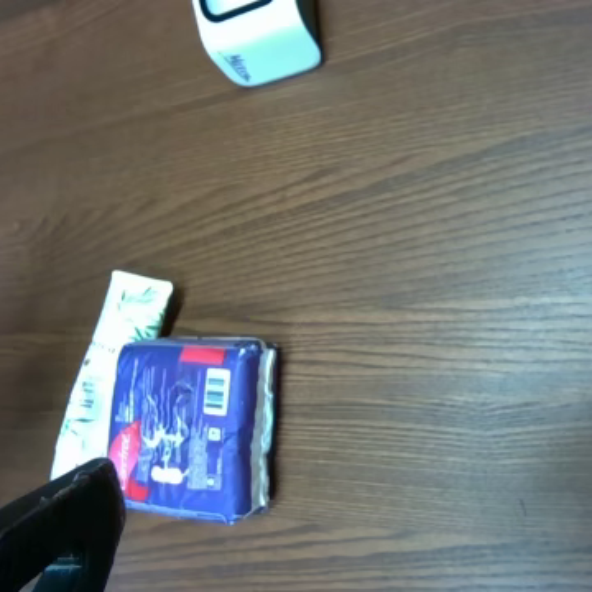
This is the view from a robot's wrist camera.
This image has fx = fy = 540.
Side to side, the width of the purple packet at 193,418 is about 13 cm.
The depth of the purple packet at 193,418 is 40 cm.
